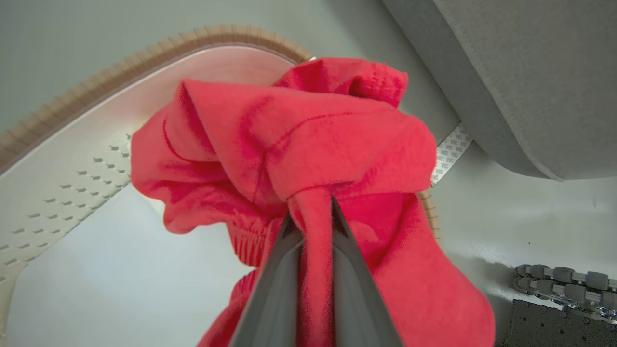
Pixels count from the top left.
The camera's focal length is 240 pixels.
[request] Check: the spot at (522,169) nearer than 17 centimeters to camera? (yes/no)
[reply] no
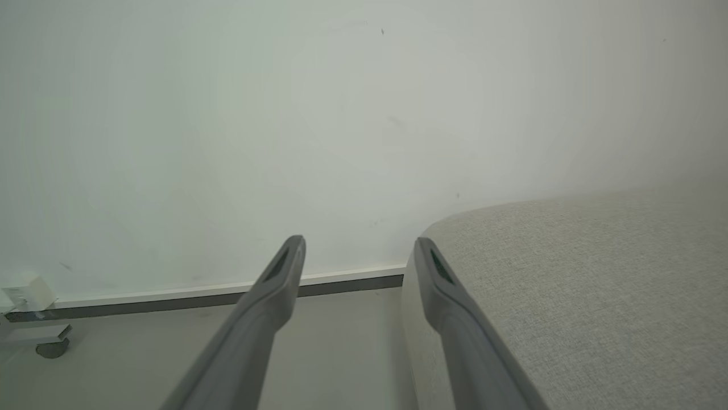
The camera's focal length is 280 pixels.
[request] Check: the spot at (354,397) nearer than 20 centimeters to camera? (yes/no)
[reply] no
